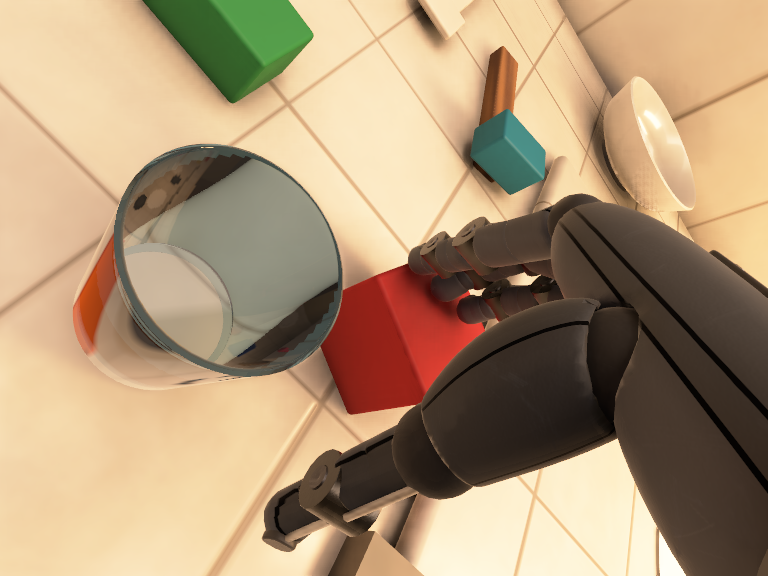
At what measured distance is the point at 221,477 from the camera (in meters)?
0.167

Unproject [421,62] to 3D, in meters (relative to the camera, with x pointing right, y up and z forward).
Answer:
(0.025, 0.150, 0.329)

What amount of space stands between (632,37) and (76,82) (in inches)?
23.16

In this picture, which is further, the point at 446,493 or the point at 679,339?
the point at 446,493

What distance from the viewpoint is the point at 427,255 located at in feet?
0.551

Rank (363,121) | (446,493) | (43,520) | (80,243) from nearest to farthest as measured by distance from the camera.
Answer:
(446,493)
(43,520)
(80,243)
(363,121)

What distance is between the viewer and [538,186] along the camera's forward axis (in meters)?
0.397

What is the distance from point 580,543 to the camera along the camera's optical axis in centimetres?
27.2

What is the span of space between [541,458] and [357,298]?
0.113 meters

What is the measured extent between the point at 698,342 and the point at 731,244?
73.6 cm

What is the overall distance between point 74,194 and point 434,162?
0.202m

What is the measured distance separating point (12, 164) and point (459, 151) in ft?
0.816

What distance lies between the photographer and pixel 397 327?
0.177 metres

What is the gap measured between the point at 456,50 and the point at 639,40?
0.320 metres

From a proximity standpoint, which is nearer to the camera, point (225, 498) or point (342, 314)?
point (225, 498)

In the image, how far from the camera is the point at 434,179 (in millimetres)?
301

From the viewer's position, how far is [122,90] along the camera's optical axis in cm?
18.2

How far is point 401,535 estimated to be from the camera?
0.204 meters

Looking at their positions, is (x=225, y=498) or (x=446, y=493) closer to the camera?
(x=446, y=493)

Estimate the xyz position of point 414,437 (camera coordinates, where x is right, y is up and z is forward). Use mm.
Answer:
(6, -28, 93)

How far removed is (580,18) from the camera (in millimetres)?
568

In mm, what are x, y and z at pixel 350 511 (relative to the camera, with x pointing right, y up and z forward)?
(-7, -48, 105)

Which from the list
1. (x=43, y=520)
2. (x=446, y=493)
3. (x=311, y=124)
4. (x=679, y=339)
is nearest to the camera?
(x=679, y=339)
